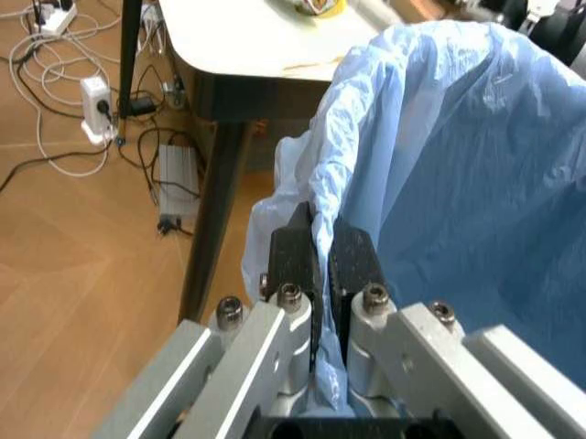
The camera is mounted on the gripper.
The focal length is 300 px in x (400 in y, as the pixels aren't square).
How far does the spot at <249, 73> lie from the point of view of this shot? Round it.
9in
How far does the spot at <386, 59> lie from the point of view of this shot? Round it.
5in
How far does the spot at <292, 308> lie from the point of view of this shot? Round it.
3in
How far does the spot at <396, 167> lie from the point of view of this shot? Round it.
7in
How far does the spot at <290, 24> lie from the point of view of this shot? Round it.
12in
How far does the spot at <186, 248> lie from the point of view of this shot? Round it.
40in
